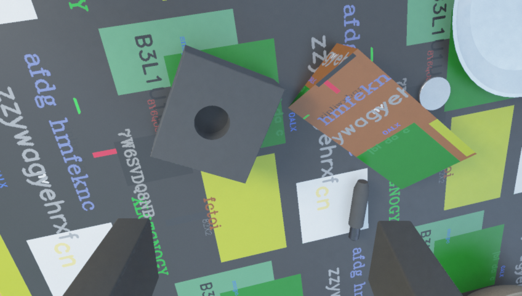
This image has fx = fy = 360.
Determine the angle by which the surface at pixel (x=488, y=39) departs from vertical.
About 90 degrees.

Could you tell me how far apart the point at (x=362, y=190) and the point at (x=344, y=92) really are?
About 0.084 meters.

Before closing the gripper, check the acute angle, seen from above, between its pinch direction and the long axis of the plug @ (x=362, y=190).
About 88 degrees.

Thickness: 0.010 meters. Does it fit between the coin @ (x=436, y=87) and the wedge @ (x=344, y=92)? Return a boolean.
False

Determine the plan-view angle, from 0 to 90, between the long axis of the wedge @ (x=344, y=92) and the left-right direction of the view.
About 37 degrees.

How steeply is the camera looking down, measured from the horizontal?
About 66 degrees.

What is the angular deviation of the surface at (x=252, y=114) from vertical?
About 90 degrees.

